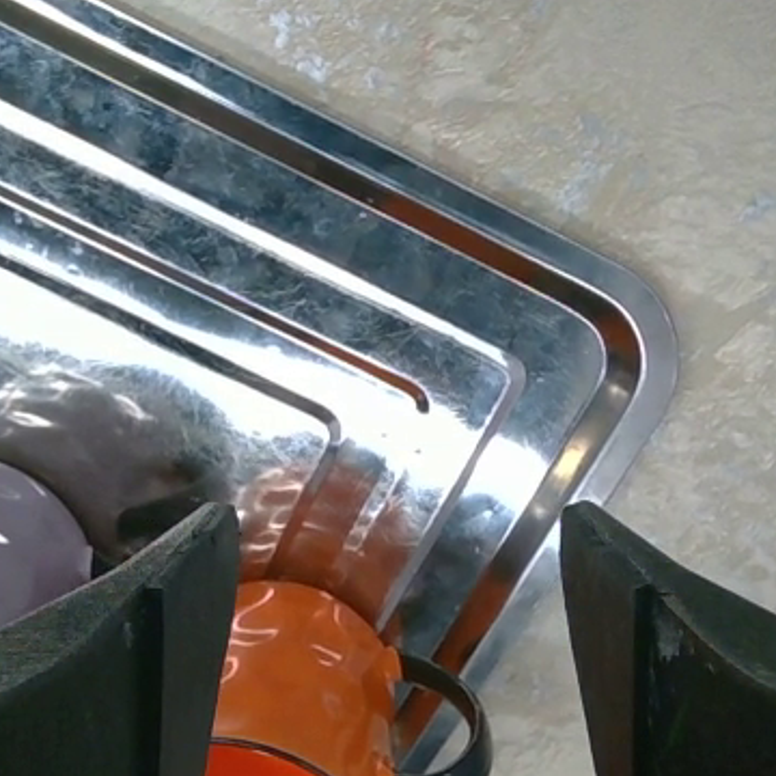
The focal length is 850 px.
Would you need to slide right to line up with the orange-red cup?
no
